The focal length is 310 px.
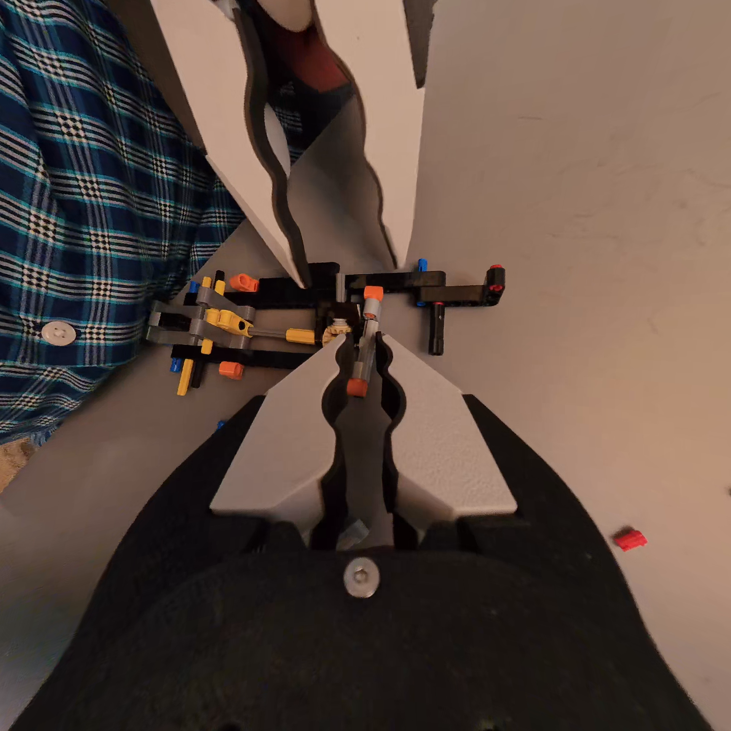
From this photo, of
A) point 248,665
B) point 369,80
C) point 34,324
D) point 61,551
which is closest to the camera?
point 248,665

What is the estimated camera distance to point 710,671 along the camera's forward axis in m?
0.119

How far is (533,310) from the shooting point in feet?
0.481

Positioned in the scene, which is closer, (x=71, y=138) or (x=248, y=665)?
(x=248, y=665)

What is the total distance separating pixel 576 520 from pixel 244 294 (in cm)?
17.2

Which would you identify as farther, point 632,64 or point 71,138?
point 632,64

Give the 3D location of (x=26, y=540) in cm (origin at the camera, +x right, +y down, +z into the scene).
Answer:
(-21.5, 11.1, 19.4)

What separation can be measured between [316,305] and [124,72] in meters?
0.125

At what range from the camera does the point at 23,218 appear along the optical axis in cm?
10.9

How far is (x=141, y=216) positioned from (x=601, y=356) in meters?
0.223

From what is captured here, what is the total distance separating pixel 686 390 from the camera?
0.427ft

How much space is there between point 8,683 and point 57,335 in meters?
0.229

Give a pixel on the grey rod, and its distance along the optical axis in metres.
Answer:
[366, 352], 0.149 metres

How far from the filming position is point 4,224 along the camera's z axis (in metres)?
0.106

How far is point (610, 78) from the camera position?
0.490 feet

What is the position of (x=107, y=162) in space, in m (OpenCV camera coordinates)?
(-0.104, -0.082, 0.123)

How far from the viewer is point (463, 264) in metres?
0.156

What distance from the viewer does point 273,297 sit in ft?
0.555
